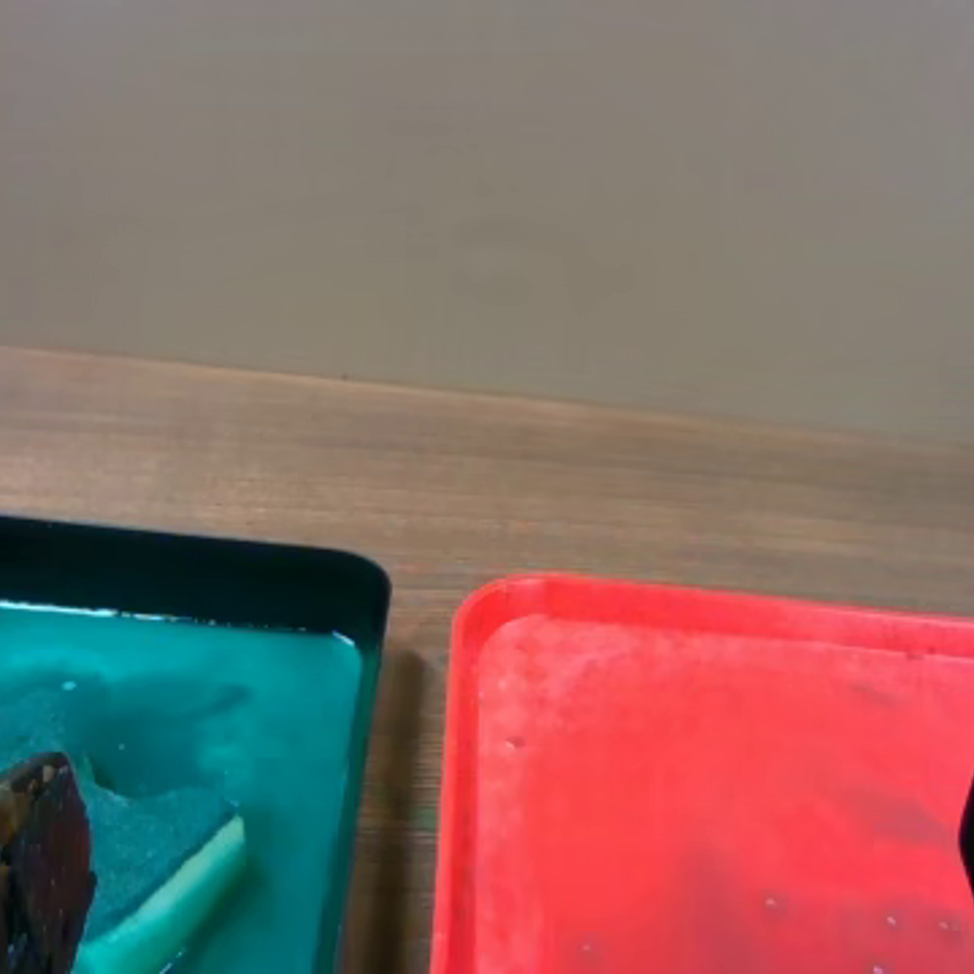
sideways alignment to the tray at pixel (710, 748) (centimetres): right: 7.2
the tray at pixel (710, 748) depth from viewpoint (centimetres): 34.8
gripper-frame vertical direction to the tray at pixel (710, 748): down
